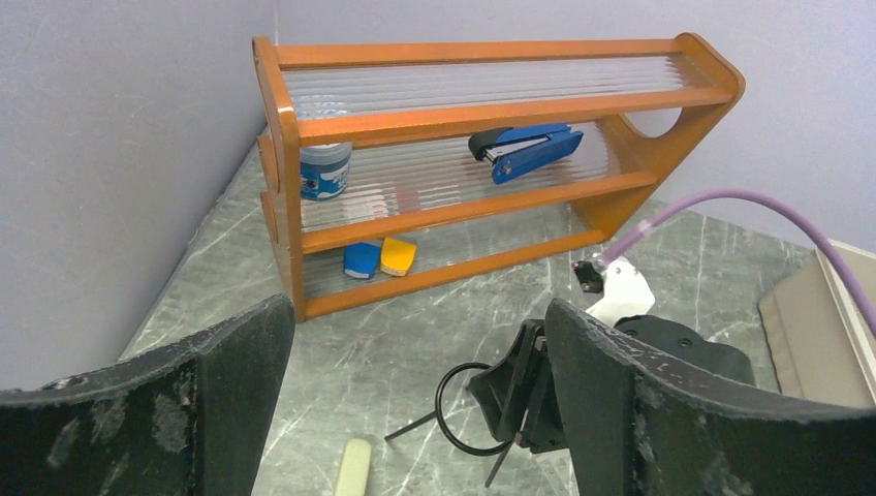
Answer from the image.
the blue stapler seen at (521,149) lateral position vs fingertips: 4.1 in to the right
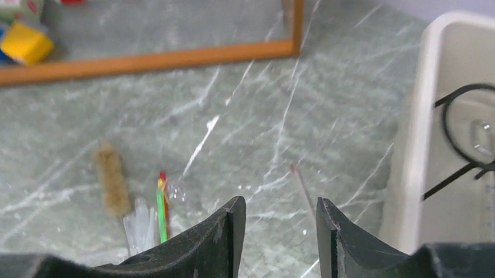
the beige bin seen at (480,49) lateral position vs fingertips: 7.2 in to the right
